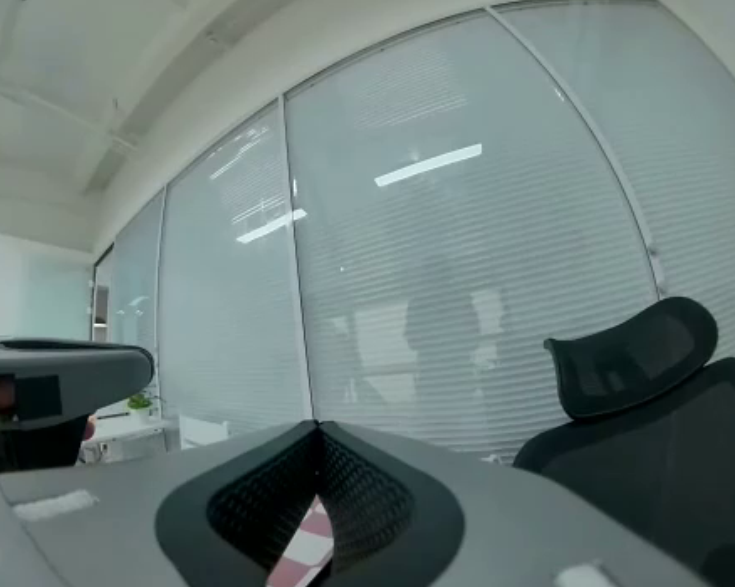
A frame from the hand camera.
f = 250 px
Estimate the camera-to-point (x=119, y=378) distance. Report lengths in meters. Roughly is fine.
Around 0.08 meters.
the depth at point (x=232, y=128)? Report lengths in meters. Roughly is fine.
Around 1.16 meters.
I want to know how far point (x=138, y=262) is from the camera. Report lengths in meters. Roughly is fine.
Around 1.41 meters.
